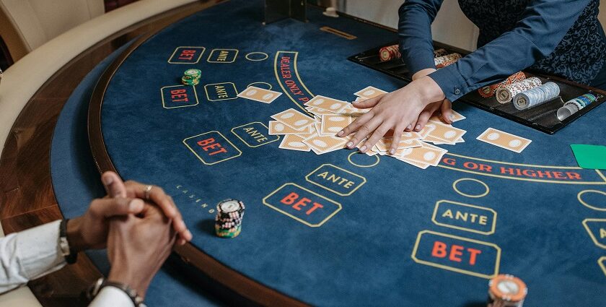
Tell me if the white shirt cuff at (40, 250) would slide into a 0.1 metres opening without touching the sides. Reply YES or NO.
YES.

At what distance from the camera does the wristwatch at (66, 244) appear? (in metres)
About 1.171 metres.

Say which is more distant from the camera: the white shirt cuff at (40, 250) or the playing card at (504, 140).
The playing card.

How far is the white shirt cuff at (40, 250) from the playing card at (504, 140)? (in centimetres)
About 77.2 centimetres.

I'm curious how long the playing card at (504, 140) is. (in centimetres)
About 8.3 centimetres.

